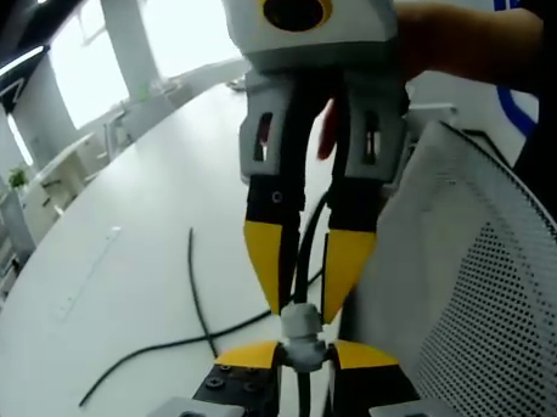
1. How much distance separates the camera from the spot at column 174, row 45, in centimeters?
Roughly 219.7 centimeters
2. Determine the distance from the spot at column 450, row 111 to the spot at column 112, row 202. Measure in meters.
Roughly 1.496 meters
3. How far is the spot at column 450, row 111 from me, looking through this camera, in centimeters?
Roughly 100.3 centimeters
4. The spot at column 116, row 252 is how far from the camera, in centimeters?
Roughly 52.3 centimeters
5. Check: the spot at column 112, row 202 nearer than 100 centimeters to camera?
Yes
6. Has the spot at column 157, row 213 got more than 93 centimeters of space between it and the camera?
No
